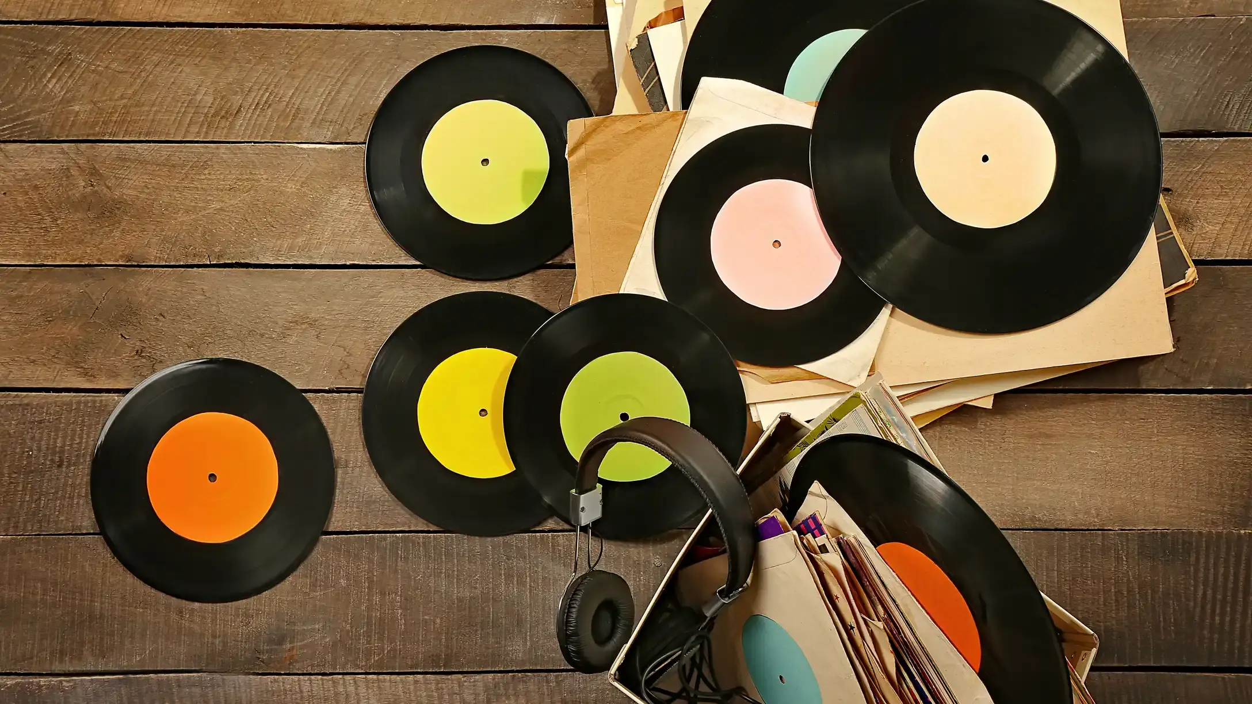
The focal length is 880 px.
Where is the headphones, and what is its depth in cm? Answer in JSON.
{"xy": [609, 593], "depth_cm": 56.7}
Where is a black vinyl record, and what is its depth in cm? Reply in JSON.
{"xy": [615, 391], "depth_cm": 67.6}
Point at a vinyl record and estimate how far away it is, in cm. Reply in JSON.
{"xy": [212, 479], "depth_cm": 70.3}
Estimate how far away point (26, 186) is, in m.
0.737
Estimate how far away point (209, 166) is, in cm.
74.0
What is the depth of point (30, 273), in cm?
73.4
